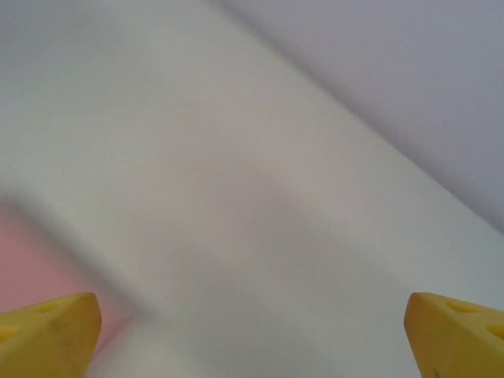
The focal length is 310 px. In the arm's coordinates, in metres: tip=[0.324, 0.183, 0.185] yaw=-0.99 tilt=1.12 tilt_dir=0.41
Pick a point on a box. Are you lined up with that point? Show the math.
Box: at (24, 268)
Where the gripper would land if it went straight down: (179, 369)
Gap right in the image ≈ -0.124 m
Gap up in the image ≈ 0.060 m
Image right, in the arm's axes = (cos(yaw), sin(yaw)) = (cos(-0.99), sin(-0.99)) = (0.549, -0.836)
Image up, in the arm's axes = (-sin(yaw), cos(yaw)) = (0.836, 0.549)
Move = gap right · image right + gap up · image up = -0.124 · (0.549, -0.836) + 0.060 · (0.836, 0.549) = (-0.018, 0.137) m
Target = tip + move = (0.324, 0.183) + (-0.018, 0.137) = (0.306, 0.320) m
Distance to move = √((-0.018)² + 0.137²) = 0.138 m
Lined up (within 0.02 m)? 0.138 ≥ 0.02, so no
